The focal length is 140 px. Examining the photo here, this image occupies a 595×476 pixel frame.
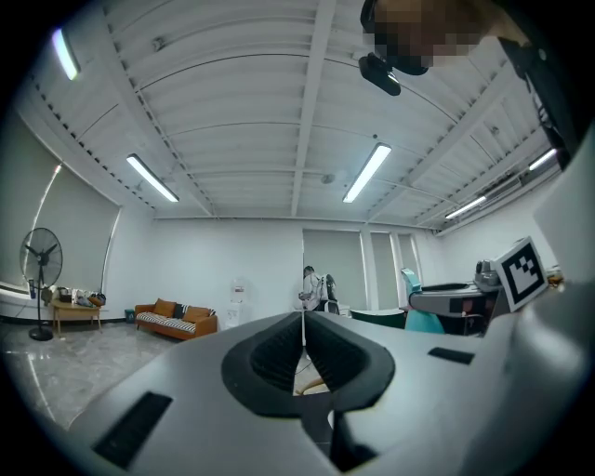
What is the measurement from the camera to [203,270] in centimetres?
253.0

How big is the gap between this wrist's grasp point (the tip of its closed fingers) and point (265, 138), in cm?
184.3

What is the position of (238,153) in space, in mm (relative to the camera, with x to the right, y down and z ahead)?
(-791, -1128, 1587)

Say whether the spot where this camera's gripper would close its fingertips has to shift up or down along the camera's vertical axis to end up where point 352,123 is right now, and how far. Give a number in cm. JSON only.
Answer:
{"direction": "up", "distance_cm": 131.8}

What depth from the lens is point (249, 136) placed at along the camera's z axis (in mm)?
1359

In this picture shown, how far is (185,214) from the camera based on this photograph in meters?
2.701

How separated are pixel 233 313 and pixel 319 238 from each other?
7.501 feet

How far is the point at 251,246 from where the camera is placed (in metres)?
2.823

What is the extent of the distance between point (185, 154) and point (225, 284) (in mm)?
2335

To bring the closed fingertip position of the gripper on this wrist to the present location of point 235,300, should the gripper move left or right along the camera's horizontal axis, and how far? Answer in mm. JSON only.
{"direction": "left", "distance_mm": 1130}

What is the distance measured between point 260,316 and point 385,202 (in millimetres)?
3309

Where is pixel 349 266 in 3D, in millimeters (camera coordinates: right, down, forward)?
(1138, 607, 3044)

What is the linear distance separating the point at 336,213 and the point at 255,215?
178.0cm

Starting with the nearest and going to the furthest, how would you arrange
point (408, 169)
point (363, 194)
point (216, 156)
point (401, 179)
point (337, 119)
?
point (337, 119), point (216, 156), point (408, 169), point (401, 179), point (363, 194)

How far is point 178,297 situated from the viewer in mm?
2275

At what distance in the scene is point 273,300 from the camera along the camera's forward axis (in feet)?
8.400

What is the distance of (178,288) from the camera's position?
232.3 centimetres

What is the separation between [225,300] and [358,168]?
10.744ft

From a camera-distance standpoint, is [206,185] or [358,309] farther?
[358,309]

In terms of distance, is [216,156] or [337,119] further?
[216,156]

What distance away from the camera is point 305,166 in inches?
73.48

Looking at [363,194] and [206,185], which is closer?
[206,185]

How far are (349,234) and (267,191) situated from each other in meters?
2.126

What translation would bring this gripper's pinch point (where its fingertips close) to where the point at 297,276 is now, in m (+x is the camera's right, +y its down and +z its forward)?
(-0.044, 0.695, 2.666)

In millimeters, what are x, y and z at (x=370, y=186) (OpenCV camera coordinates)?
(1262, -941, 2228)

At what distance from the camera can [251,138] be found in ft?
4.588

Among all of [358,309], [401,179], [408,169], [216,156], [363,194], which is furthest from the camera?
[358,309]
